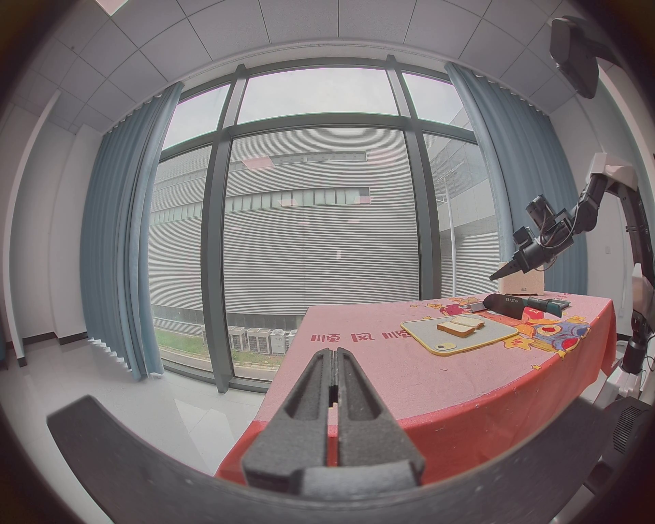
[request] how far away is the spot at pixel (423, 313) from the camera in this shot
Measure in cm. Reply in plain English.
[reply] The spot at pixel (423, 313) sits 54.7 cm from the camera.
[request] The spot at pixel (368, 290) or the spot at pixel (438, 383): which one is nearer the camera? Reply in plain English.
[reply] Between the spot at pixel (368, 290) and the spot at pixel (438, 383), the one closer to the camera is the spot at pixel (438, 383).
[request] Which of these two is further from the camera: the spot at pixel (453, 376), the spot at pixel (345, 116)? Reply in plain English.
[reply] Between the spot at pixel (345, 116) and the spot at pixel (453, 376), the one that lies farther from the camera is the spot at pixel (345, 116).
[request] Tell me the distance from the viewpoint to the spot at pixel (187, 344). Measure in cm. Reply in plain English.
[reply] The spot at pixel (187, 344) sits 116.3 cm from the camera.
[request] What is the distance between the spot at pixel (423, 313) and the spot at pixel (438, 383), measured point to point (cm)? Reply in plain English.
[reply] The actual distance between the spot at pixel (423, 313) and the spot at pixel (438, 383) is close to 38.6 cm.
